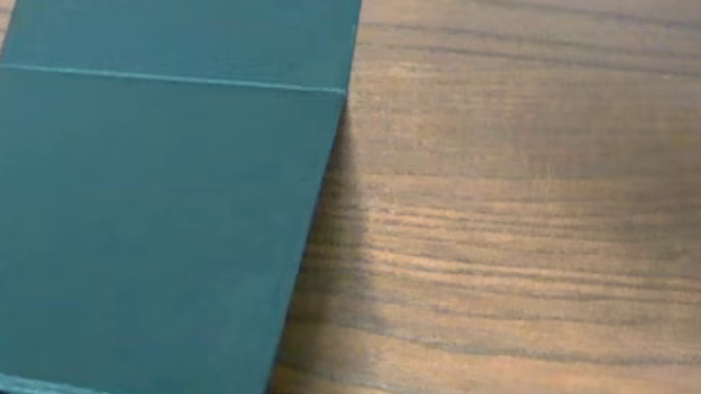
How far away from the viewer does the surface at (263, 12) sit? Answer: ~34.6 centimetres.
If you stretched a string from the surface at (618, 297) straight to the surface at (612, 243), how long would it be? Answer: ~2.5 centimetres.
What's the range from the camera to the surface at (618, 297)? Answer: ~28.4 centimetres.
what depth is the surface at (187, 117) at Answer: ~31.4 centimetres.
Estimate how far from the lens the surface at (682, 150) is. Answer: ~30.4 centimetres.
